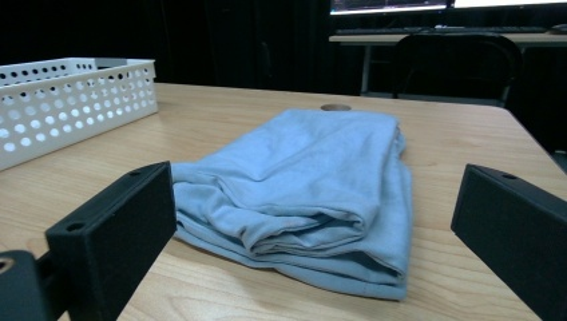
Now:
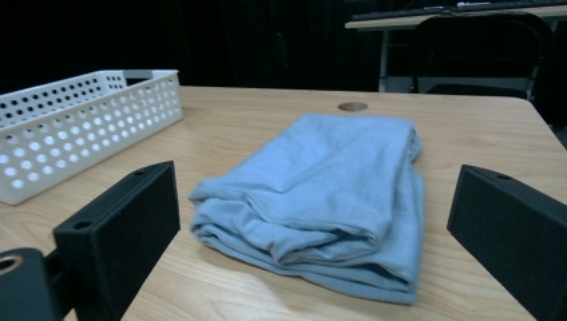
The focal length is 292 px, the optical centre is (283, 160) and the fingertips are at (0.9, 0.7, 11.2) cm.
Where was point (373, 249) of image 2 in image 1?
[360, 235]
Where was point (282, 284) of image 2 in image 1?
[254, 278]
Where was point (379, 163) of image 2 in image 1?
[365, 150]
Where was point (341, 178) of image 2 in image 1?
[324, 165]
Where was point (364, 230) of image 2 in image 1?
[349, 213]
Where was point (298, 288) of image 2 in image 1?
[272, 282]
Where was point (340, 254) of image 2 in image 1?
[321, 242]
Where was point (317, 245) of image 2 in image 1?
[296, 231]
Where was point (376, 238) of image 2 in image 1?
[363, 222]
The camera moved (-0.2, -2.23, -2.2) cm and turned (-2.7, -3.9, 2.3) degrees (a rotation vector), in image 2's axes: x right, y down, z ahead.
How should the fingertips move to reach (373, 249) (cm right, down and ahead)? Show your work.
In image 1: (360, 235)
Lens distortion: small
Without the rotation = (360, 235) rotated by (2.7, 3.9, -2.3) degrees = (383, 218)
Disparity in y = 218 - 249 = -31 px
Pixels from centre = 218 - 160 = 58 px
Depth = (focal length × move down - pixels from centre × move ahead) / disparity = (292 × (-2.23) - 58 × (-2.2)) / (-31) = (-651.16 - (-127.6)) / (-31) = -523.56 / (-31) = 16.9 cm
Right of the camera = (x - centre x) × depth / focal length = (373 - 283) × 16.9 / 292 = 5.2 cm
Down from the camera = (y - centre y) × depth / focal length = (249 - 160) × 16.9 / 292 = 5.2 cm
Offset = (right, down, depth) - fingertips = (5.2, 5.2, 16.9) - (0.9, 0.7, 11.2) = (4.3, 4.5, 5.7) cm
Between the fingers? no
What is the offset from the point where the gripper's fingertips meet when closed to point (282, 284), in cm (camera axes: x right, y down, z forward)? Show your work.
In image 1: (254, 278)
Lens distortion: small
Without the rotation = (254, 278) rotated by (2.7, 3.9, -2.3) degrees = (279, 263)
Disparity in y = 263 - 284 = -21 px
Pixels from centre = 263 - 160 = 103 px
Depth = (focal length × move down - pixels from centre × move ahead) / disparity = (292 × (-2.23) - 103 × (-2.2)) / (-21) = (-651.16 - (-226.6)) / (-21) = -424.56 / (-21) = 20.2 cm
Right of the camera = (x - centre x) × depth / focal length = (282 - 283) × 20.2 / 292 = -0.1 cm
Down from the camera = (y - centre y) × depth / focal length = (284 - 160) × 20.2 / 292 = 8.6 cm
Offset = (right, down, depth) - fingertips = (-0.1, 8.6, 20.2) - (0.9, 0.7, 11.2) = (-1.0, 7.9, 9.0) cm
Between the fingers? no
